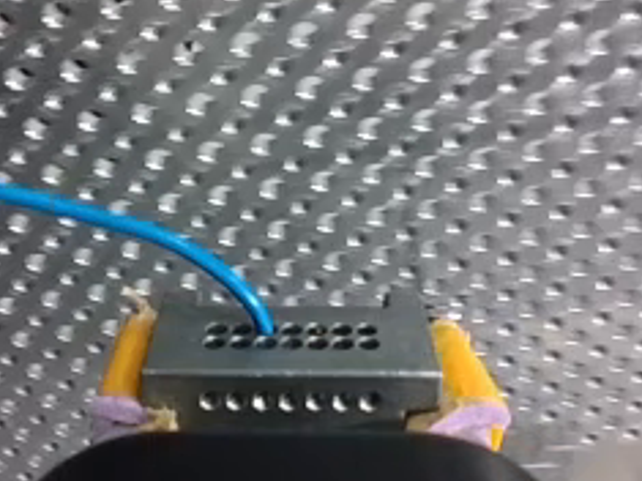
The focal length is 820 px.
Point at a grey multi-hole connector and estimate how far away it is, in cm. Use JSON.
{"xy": [345, 370], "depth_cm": 11.8}
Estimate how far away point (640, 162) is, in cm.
30.5
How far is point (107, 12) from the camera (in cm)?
27.1
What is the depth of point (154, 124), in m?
0.295
